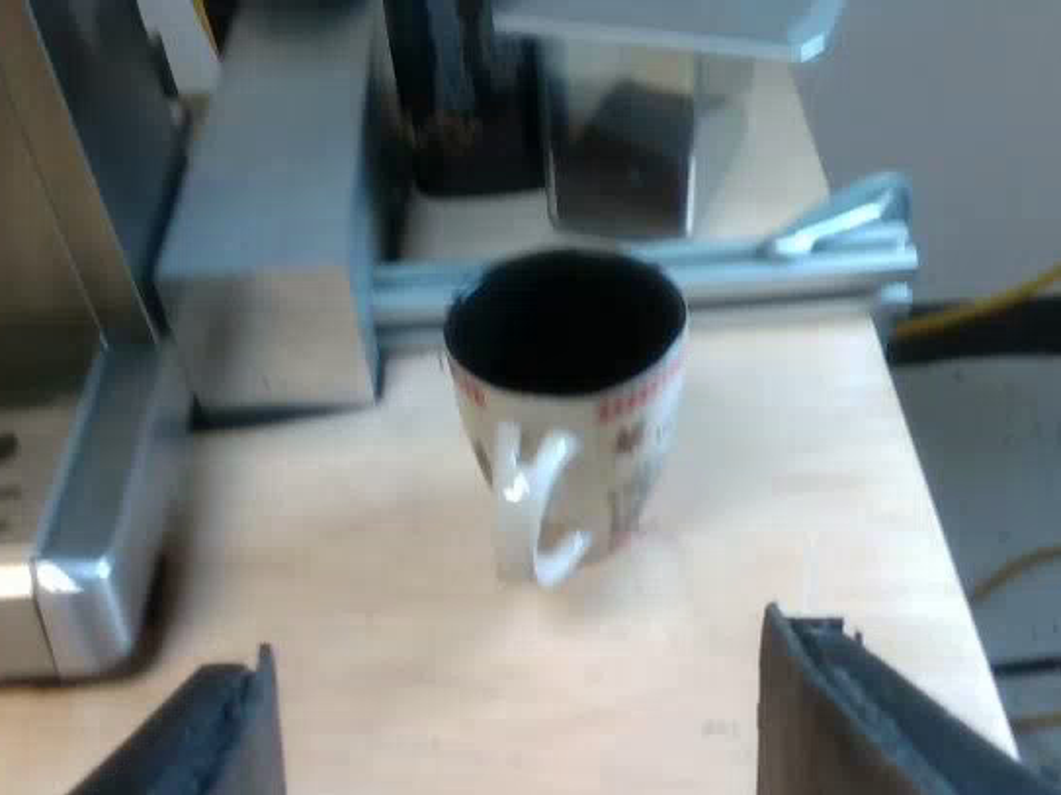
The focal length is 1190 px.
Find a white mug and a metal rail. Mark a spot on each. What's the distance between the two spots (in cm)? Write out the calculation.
White mug: at (571, 399), depth ≈ 37.4 cm
Metal rail: at (770, 254), depth ≈ 52.9 cm
Offset across the image ≈ 12.4 cm
Depth offset = 52.9 - 37.4 = 15.5 cm
Total distance = √(offset across the image² + depth offset²) = √(12.4² + 15.5²) = 19.8 cm
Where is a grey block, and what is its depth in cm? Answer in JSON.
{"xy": [270, 215], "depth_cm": 49.9}
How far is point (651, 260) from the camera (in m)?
0.546
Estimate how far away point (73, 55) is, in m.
0.437
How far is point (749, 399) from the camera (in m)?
0.510
